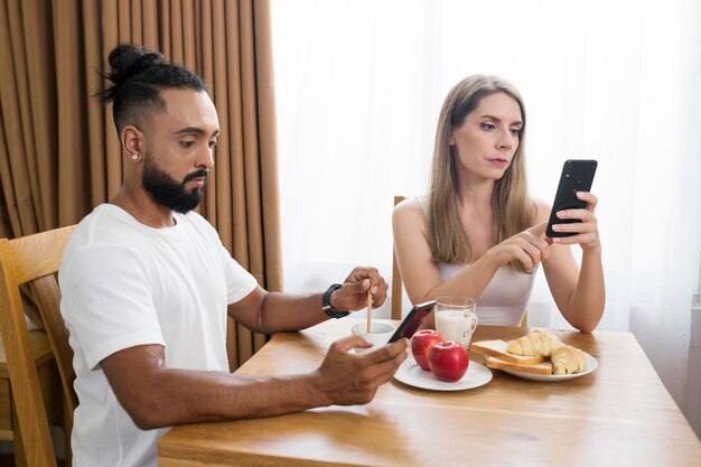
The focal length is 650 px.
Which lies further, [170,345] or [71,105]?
[71,105]

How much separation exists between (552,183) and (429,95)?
0.54 metres

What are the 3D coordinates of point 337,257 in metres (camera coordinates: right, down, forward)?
(-0.05, 0.09, 2.49)

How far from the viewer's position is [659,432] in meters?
1.01

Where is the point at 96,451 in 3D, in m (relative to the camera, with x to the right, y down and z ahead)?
(-0.50, 0.43, 1.28)

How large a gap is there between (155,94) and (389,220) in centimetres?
123

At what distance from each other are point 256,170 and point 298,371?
125 centimetres

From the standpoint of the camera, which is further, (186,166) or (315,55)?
(315,55)

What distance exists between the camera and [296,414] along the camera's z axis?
1068 mm

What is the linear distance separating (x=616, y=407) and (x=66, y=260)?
1013 millimetres

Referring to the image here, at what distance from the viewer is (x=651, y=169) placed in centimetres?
223

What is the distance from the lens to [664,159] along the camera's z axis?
7.27 ft

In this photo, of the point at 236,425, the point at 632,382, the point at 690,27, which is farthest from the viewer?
the point at 690,27

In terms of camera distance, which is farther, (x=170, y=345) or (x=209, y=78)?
(x=209, y=78)

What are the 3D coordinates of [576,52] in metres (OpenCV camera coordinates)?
(0.77, -0.62, 2.20)

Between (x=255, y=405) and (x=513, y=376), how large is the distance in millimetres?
503

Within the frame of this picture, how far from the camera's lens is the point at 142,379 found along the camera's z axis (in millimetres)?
1075

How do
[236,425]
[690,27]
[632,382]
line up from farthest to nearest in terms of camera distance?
[690,27]
[632,382]
[236,425]

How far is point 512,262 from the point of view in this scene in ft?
6.01

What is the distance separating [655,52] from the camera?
7.17 ft

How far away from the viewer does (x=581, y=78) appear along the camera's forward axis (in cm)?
220

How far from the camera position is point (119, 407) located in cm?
124

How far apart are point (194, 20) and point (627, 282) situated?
1.81 m
